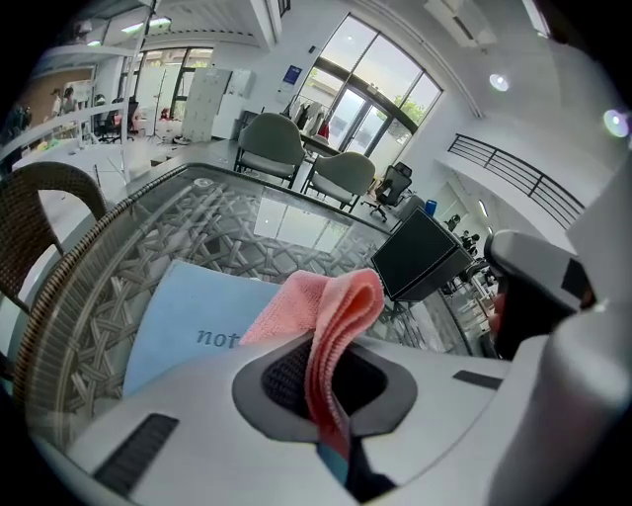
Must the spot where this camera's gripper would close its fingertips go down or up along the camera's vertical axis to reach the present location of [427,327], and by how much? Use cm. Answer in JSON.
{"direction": "down", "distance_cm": 7.6}

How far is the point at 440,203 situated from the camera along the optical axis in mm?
4833

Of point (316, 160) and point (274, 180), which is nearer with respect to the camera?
point (316, 160)

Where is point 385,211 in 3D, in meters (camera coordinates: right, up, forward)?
(1.659, 1.079, 3.463)

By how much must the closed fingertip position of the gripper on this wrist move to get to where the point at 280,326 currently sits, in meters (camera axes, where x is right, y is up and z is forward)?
(-0.034, 0.005, -0.016)

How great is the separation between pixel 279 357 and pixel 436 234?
208mm

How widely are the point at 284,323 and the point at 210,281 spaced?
65mm

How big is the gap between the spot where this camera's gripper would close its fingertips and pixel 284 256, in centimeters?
10.7

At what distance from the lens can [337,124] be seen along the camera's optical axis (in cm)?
340.5

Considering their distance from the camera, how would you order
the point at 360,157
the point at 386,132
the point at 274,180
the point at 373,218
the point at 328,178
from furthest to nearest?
the point at 386,132, the point at 373,218, the point at 274,180, the point at 328,178, the point at 360,157

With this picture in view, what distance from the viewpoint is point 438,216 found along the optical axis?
5259 millimetres

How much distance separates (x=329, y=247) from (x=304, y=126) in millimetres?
4378

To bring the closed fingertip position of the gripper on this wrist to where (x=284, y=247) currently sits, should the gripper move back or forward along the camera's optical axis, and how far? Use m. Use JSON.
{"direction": "forward", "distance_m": 0.089}

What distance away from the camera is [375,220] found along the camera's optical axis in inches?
109.76

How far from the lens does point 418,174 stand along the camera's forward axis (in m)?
4.104

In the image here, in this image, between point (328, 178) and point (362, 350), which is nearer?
point (362, 350)

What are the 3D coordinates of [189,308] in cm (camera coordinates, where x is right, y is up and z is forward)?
(-8.7, -3.6, 7.8)

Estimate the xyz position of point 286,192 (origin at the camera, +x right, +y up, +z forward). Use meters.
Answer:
(-0.068, 0.134, 0.299)

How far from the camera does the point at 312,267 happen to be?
0.198 metres

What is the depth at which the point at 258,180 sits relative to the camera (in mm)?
275

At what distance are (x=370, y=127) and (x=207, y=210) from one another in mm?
5285

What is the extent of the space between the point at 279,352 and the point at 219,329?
0.044 metres

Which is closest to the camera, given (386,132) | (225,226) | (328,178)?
(225,226)

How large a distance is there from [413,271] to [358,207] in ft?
9.879

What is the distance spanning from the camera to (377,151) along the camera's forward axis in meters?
3.904

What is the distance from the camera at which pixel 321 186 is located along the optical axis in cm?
117.3

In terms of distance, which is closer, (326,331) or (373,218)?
(326,331)
